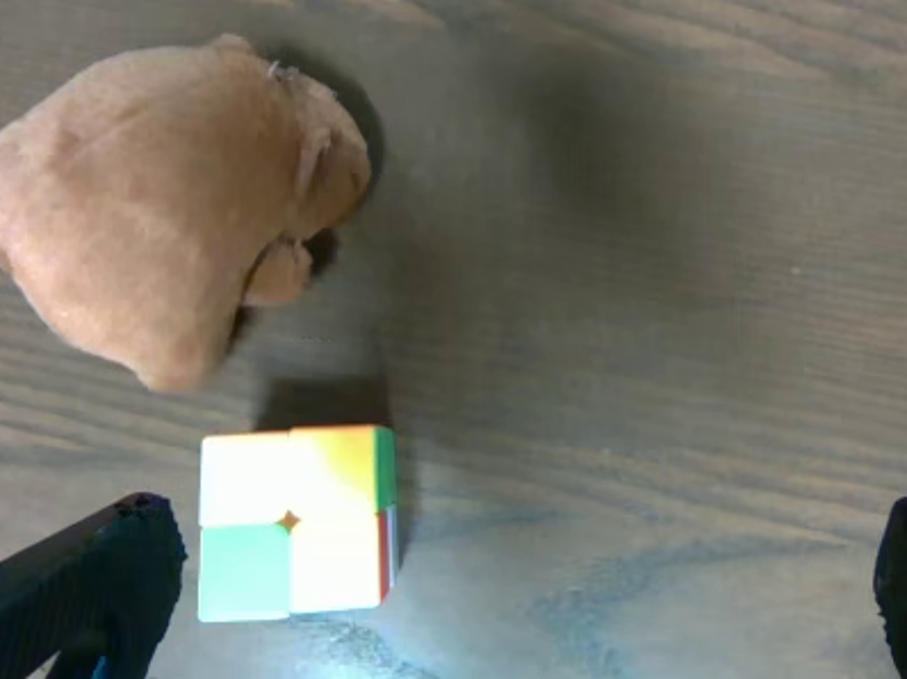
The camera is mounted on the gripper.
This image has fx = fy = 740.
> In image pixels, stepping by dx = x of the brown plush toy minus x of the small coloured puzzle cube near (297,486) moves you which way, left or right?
left
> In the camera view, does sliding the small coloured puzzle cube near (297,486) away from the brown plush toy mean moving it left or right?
right
